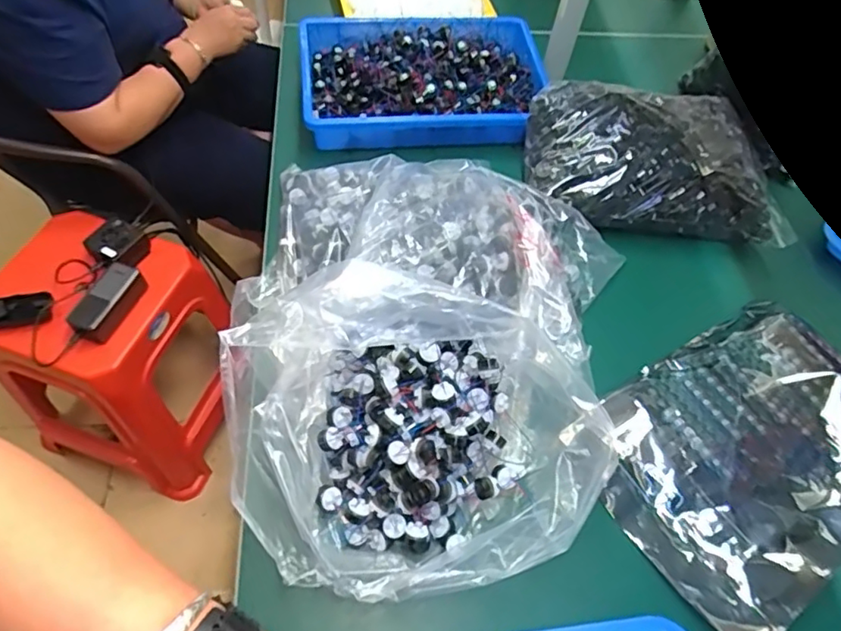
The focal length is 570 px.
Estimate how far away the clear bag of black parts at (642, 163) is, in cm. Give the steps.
Edge pixels: (524, 148), (766, 175)
True size ≈ 33.8 cm
Apparent size = √((766 − 524)² + (175 − 148)²) = 244 px
Depth = focal length × true size ÷ apparent size = 570 × 33.8 ÷ 244 = 79.0 cm
